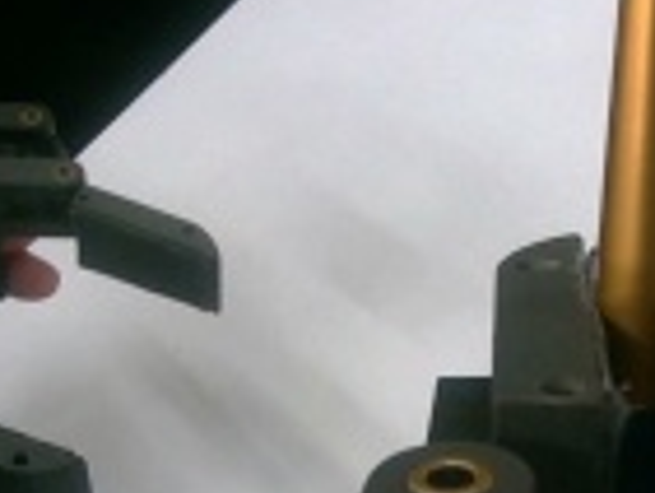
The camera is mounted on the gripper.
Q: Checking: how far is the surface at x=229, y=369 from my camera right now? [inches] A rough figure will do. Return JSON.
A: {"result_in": 14}
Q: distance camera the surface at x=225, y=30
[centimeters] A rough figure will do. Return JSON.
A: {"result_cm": 53}
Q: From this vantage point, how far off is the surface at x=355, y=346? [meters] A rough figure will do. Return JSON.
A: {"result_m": 0.32}
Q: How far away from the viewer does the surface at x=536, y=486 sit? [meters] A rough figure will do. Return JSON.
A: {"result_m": 0.07}
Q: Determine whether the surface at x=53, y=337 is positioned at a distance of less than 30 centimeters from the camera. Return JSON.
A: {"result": false}
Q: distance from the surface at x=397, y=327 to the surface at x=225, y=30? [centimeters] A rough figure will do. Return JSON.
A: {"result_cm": 26}
